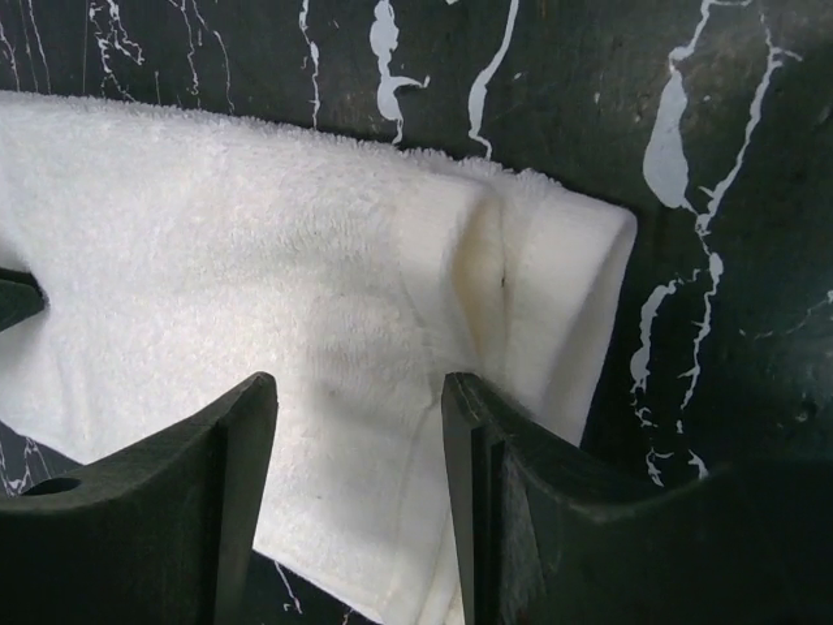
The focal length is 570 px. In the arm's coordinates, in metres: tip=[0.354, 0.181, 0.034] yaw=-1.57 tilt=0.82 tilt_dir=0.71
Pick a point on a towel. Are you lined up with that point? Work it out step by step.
Towel: pixel (237, 246)
Going straight down, the gripper lands at: (381, 370)
Offset right in the image ≈ -0.052 m
Offset up in the image ≈ 0.031 m
Image right, in the arm's axes = (cos(yaw), sin(yaw)) = (cos(-1.57), sin(-1.57)) = (0.001, -1.000)
Image up, in the arm's axes = (-sin(yaw), cos(yaw)) = (1.000, 0.001)
Move = offset right × image right + offset up × image up = -0.052 × (0.001, -1.000) + 0.031 × (1.000, 0.001) = (0.031, 0.052) m
Target = tip + move = (0.354, 0.181) + (0.031, 0.052) = (0.385, 0.233) m
Length of the move = √(0.031² + 0.052²) = 0.061 m
Lined up (within 0.02 m)? 0.061 ≥ 0.02, so no
